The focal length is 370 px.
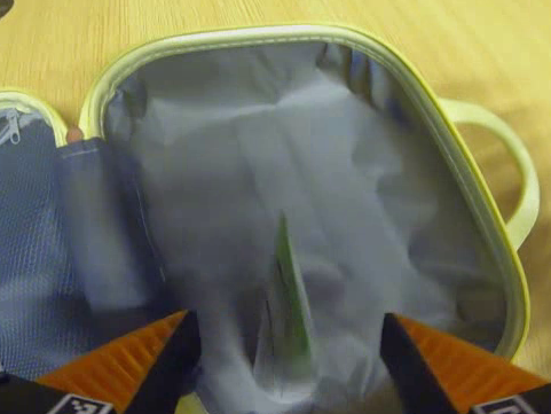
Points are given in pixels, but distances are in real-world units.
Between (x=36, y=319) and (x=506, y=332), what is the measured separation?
0.300 m

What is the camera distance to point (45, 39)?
0.283 meters

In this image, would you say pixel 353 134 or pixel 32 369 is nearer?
pixel 32 369

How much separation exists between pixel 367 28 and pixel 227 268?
312 millimetres

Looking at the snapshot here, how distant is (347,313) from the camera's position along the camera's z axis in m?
0.250

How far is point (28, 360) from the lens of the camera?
0.172m

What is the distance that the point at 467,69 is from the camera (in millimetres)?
350

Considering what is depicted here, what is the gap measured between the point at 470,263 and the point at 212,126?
223 mm

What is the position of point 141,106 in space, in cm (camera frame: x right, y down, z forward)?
(-9.8, -8.1, 24.4)

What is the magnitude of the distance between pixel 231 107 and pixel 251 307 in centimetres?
16.9

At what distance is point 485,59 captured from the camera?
0.361m

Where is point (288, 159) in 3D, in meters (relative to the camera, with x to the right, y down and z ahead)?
(0.009, -0.040, 0.273)

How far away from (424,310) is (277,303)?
115 mm

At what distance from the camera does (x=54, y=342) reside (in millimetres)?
178

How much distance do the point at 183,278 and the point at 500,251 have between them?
211 mm

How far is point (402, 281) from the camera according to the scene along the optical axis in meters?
0.263

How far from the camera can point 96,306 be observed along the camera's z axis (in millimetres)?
164

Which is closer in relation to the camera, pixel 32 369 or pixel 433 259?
pixel 32 369

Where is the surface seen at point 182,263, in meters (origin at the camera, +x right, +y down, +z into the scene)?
(-0.062, 0.043, 0.237)

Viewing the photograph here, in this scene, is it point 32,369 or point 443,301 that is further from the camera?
point 443,301

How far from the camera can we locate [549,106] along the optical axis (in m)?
0.358
